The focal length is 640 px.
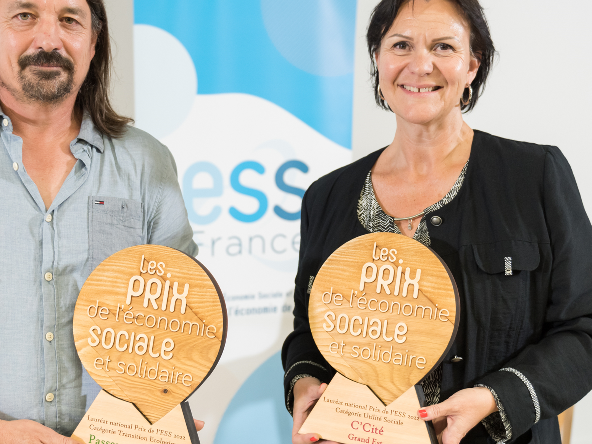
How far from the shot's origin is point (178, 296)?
4.11 feet

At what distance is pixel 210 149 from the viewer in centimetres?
268

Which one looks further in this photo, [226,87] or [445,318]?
[226,87]

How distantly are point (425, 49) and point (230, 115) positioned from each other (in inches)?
55.5

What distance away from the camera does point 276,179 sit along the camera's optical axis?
9.10ft

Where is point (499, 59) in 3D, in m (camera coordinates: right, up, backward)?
(1.06, 0.84, -3.37)

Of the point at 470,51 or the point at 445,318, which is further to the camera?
the point at 470,51

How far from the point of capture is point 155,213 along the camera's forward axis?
1475mm

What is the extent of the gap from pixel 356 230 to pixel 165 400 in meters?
0.55

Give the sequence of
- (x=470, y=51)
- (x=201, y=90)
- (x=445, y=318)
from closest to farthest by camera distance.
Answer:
1. (x=445, y=318)
2. (x=470, y=51)
3. (x=201, y=90)

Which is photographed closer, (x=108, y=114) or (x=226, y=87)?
(x=108, y=114)

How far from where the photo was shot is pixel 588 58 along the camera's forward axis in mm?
3624

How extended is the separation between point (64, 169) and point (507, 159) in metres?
0.98

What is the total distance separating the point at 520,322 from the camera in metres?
1.35

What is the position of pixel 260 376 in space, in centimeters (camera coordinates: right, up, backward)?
(-16, -69, -286)

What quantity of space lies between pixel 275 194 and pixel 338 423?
1.60 m

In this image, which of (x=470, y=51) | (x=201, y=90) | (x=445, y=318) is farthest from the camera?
(x=201, y=90)

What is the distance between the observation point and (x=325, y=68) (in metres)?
2.80

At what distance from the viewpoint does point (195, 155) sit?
2665mm

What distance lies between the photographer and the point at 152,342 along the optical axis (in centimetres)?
127

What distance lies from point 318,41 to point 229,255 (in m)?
1.00

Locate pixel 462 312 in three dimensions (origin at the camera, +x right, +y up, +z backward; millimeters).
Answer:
(346, -188, -1351)

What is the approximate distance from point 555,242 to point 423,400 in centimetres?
43
